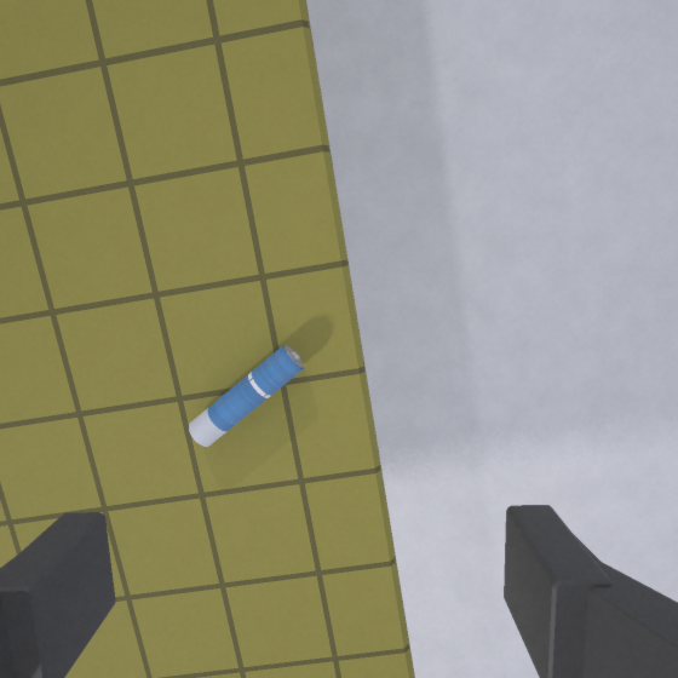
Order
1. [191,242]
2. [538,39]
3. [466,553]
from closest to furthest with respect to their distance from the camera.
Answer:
[191,242], [538,39], [466,553]

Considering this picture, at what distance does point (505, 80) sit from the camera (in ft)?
2.805

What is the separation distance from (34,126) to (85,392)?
0.090 meters

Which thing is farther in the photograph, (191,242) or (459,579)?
(459,579)

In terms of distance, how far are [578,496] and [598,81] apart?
788 millimetres

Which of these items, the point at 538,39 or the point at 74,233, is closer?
the point at 74,233

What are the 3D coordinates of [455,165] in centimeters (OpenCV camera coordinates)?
(21.4, -31.8, 88.2)

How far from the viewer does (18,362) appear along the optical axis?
0.562 feet

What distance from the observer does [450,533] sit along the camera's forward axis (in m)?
1.007

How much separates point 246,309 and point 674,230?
0.992 meters

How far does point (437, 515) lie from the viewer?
1.001m

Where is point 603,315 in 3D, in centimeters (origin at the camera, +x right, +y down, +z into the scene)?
(50.4, -4.5, 92.0)

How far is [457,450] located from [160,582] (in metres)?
0.859

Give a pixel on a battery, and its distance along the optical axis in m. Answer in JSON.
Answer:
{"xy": [246, 396], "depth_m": 0.160}

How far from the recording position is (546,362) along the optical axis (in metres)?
0.939

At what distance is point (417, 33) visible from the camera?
847 millimetres

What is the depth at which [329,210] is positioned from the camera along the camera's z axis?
0.521 ft

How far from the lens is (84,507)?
0.591ft
